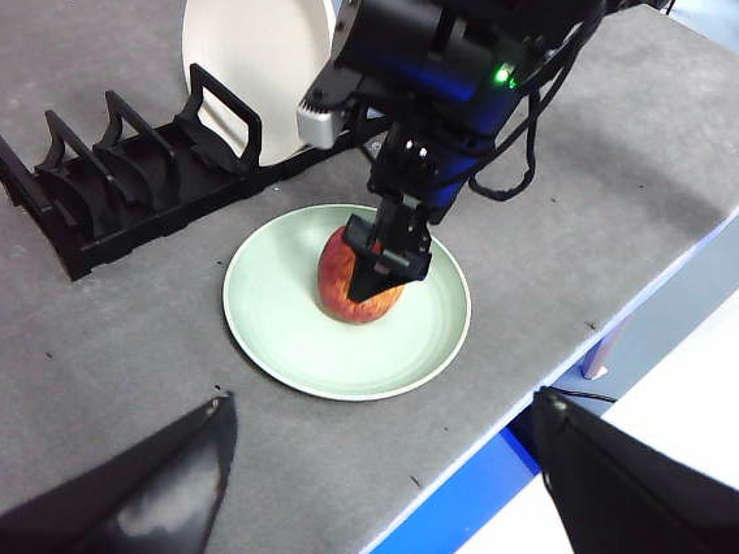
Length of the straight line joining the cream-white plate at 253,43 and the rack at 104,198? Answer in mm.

198 millimetres

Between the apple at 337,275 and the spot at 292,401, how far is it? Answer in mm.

100 millimetres

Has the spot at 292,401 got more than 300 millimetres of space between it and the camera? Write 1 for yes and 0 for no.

1

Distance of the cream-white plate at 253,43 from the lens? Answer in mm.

565 millimetres

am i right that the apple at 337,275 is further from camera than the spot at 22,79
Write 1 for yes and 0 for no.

0

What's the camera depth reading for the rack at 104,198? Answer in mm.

517 millimetres

